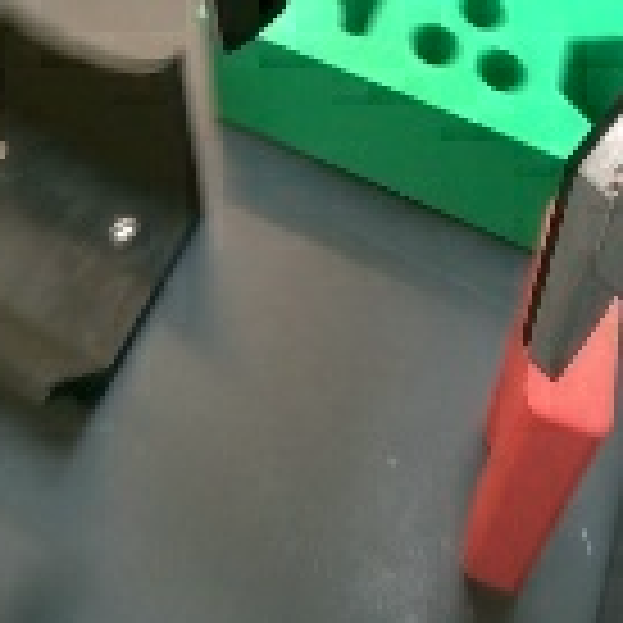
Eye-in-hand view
1. what is distance of the surface at column 429, row 111 to the camera
A: 46.9 centimeters B: 30.5 centimeters
B
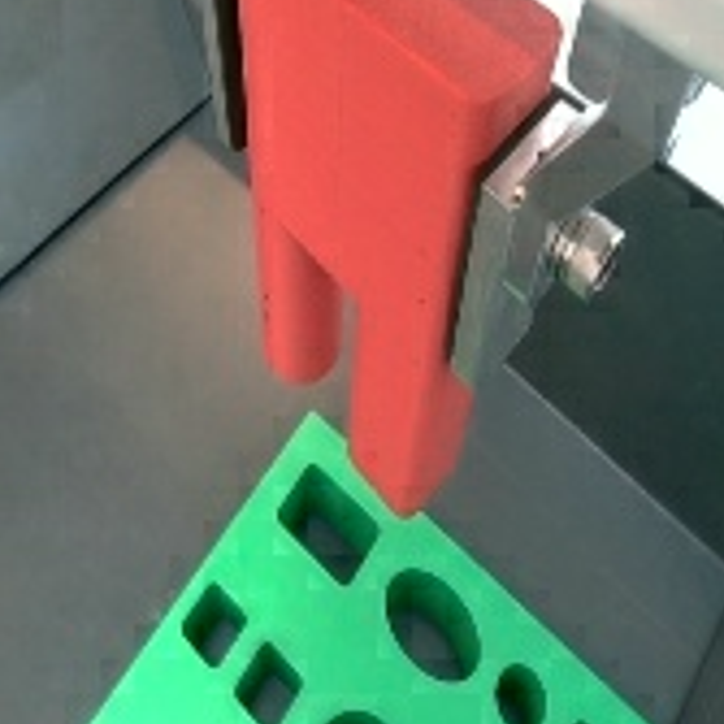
2. what is distance of the surface at column 557, row 427 to the camera
A: 232.0 centimeters B: 105.5 centimeters C: 48.0 centimeters D: 21.8 centimeters
C
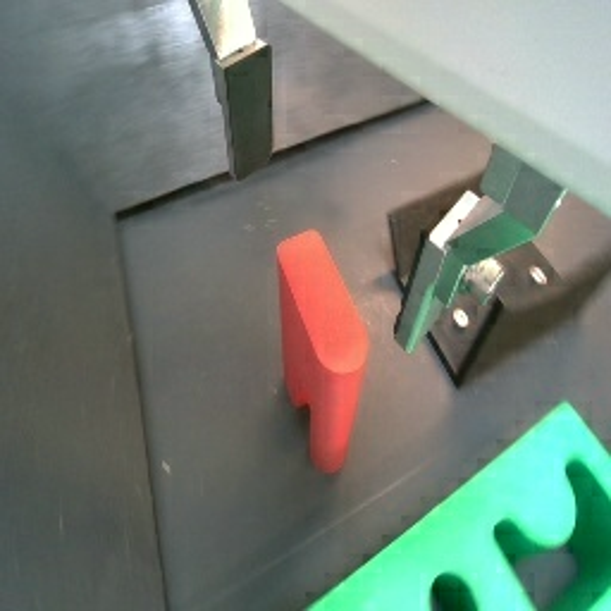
3. what is distance of the surface at column 96, row 182 to the camera
A: 32.2 centimeters B: 57.8 centimeters
A
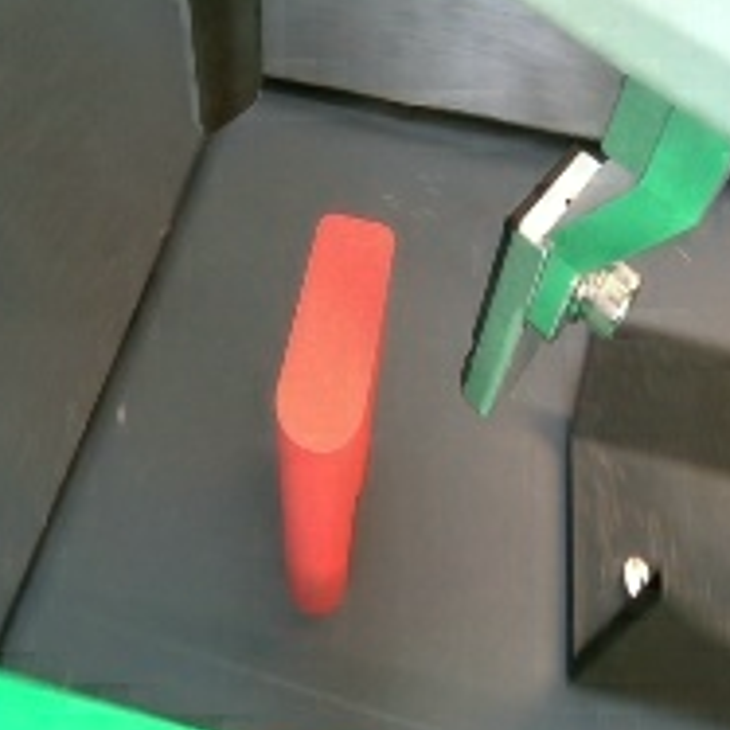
4. what is distance of the surface at column 349, row 126 to the camera
A: 62.0 centimeters B: 12.2 centimeters C: 36.0 centimeters D: 20.9 centimeters
C
